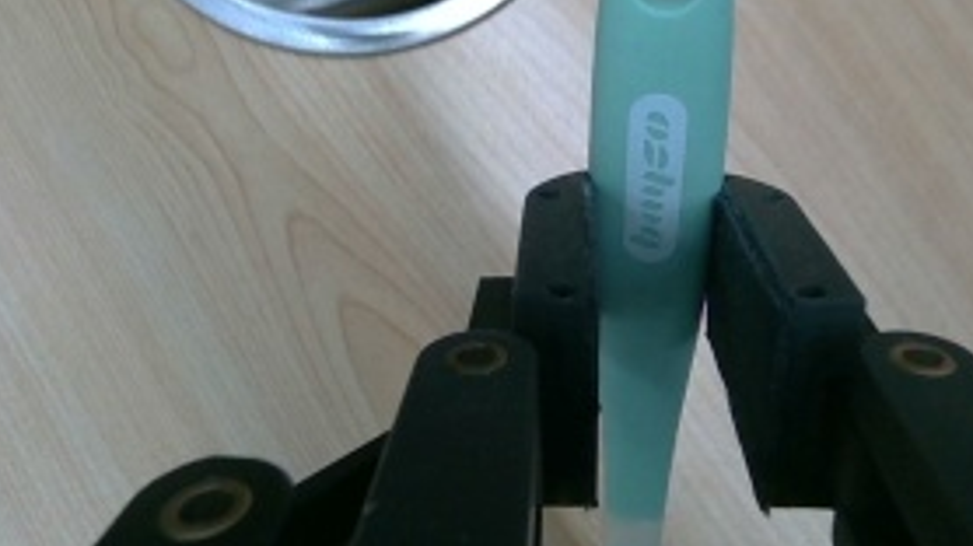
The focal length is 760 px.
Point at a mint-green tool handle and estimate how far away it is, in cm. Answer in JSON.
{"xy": [663, 61], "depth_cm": 8.9}
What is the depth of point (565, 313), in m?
0.07
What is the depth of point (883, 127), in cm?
23.0
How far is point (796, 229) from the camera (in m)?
0.09
